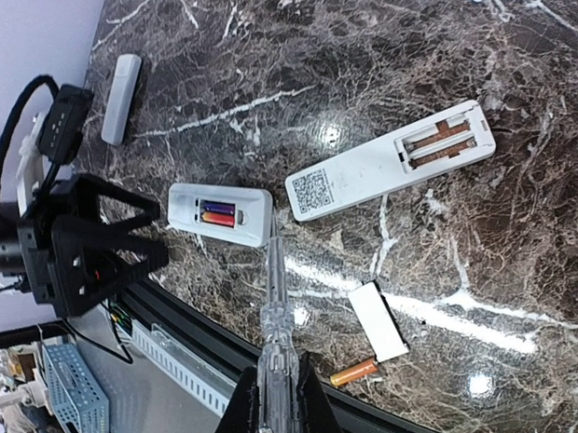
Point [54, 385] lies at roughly 59.6 cm from the camera.
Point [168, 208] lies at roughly 32.5 cm from the camera.
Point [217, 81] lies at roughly 30.3 cm from the camera.
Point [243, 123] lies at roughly 28.6 cm from the camera.
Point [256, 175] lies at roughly 28.1 cm from the camera.
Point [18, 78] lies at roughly 42.8 cm from the camera.
